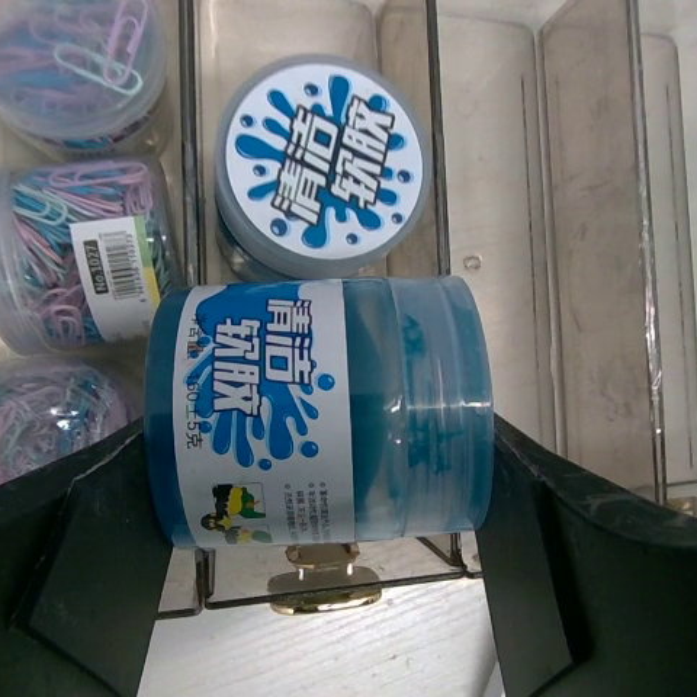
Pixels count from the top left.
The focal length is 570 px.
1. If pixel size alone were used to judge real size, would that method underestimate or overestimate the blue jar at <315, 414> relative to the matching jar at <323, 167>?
overestimate
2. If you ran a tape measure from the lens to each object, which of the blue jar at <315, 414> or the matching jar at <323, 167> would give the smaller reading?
the blue jar
